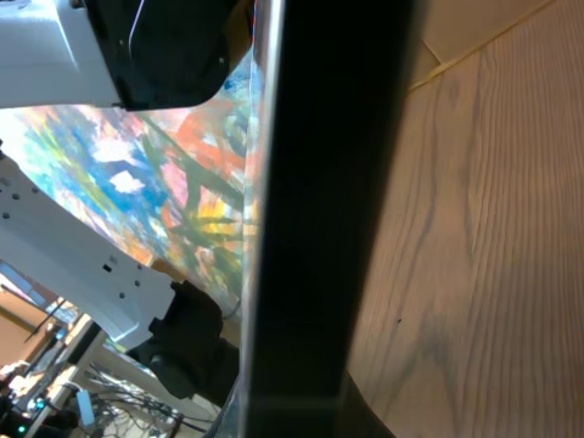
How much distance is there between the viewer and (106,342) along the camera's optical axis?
1.383 meters

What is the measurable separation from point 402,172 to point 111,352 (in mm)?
1276

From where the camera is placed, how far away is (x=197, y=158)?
3.575 ft

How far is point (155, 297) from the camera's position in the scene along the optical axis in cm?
36.2

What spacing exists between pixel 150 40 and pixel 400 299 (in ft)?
1.069

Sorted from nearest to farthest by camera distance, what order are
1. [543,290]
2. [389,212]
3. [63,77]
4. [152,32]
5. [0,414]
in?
[152,32] < [63,77] < [543,290] < [389,212] < [0,414]

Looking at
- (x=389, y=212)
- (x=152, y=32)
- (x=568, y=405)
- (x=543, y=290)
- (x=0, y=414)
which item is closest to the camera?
(x=152, y=32)

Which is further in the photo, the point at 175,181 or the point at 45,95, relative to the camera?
the point at 175,181

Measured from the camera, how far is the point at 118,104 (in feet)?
0.636

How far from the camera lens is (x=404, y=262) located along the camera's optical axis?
16.94 inches

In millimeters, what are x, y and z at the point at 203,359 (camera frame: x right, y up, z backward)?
(-85, -135, -378)

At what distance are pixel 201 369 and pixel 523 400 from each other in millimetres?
264

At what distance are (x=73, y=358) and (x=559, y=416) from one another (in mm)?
1422

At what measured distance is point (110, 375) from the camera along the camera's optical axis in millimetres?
1386

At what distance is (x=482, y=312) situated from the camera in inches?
12.48

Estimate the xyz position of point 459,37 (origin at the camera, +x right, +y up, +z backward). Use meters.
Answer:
(0.266, 0.289, -0.630)

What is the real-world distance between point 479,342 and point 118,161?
1.193 meters

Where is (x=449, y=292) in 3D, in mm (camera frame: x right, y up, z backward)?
(140, -66, -356)

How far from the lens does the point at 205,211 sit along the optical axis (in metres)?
1.264

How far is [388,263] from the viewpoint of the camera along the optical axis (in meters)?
0.449

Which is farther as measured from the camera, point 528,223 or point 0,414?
point 0,414

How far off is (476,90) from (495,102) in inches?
2.55

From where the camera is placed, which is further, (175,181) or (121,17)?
(175,181)
